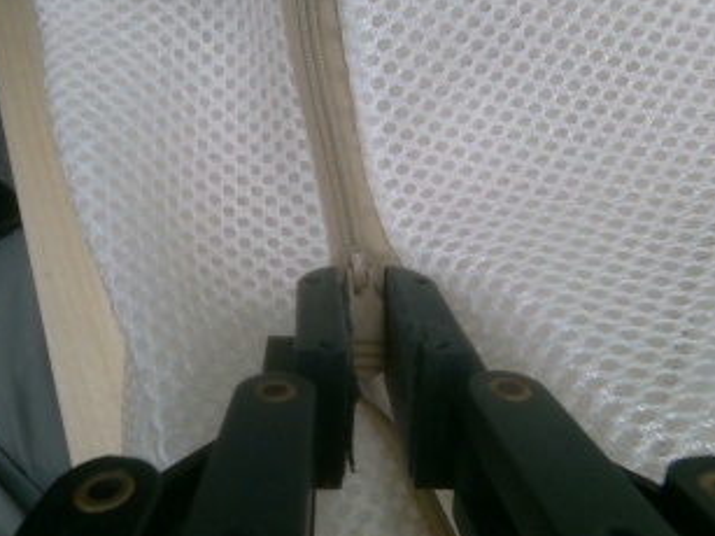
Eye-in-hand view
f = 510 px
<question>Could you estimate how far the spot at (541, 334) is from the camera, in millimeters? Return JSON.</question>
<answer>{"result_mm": 99}</answer>
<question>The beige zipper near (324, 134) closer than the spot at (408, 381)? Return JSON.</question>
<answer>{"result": false}</answer>
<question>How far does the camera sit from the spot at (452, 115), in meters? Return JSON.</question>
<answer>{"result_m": 0.111}</answer>
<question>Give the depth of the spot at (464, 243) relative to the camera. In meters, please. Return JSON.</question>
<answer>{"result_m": 0.102}</answer>
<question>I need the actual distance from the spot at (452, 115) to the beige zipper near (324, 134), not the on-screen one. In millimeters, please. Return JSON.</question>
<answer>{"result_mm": 29}</answer>
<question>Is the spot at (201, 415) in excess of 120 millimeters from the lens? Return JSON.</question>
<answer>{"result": false}</answer>
